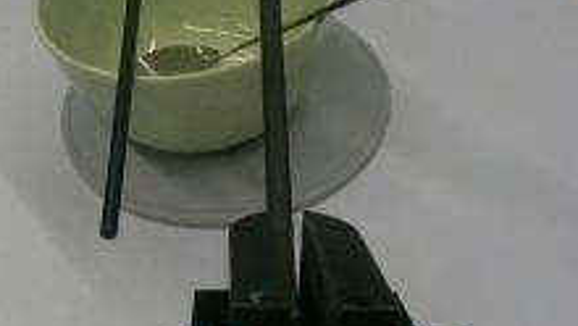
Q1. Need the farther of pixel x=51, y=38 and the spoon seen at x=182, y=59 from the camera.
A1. The farther one is the spoon seen at x=182, y=59.

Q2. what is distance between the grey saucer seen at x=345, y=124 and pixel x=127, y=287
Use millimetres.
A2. approx 123 mm

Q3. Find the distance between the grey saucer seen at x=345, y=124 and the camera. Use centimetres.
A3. It's roughly 27.1 cm from the lens.

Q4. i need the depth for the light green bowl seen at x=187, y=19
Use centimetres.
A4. 28.9 cm.

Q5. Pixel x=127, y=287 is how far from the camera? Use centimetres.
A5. 21.6 cm from the camera.

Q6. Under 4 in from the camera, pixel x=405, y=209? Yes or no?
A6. No

